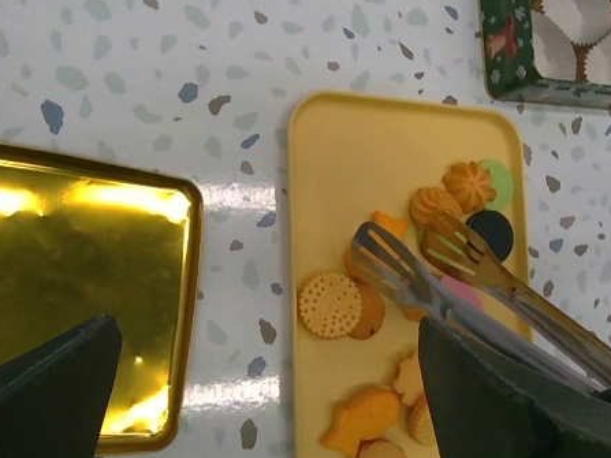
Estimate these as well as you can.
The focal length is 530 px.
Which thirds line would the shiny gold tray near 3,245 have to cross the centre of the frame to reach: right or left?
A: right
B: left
A
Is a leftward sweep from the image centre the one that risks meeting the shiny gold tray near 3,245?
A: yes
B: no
A
